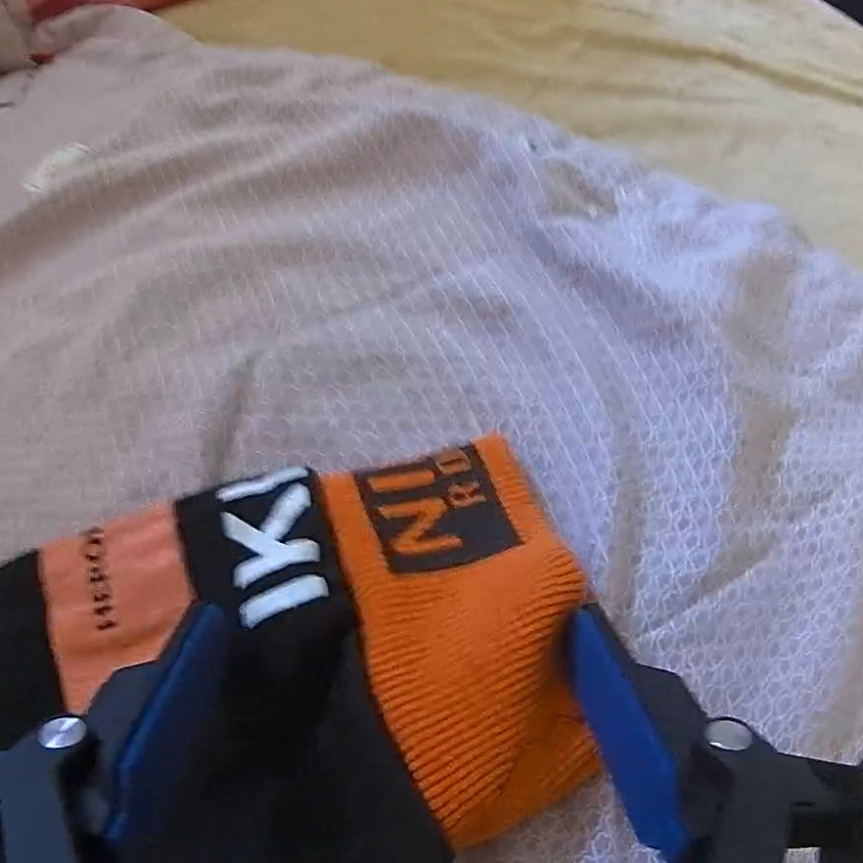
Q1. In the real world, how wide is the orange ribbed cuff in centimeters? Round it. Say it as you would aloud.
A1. Four centimetres

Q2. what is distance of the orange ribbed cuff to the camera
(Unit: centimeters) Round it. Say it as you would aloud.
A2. Twelve centimetres

